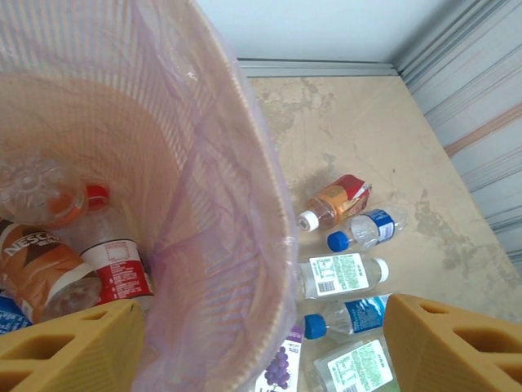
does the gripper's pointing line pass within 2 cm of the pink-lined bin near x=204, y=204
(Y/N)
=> N
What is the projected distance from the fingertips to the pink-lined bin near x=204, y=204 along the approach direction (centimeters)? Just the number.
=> 11.7
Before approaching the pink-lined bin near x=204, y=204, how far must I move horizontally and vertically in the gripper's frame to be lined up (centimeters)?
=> left: 3.7 and down: 2.7
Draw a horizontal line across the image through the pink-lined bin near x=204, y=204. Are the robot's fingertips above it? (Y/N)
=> N
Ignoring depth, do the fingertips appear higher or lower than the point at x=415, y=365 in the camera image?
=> higher
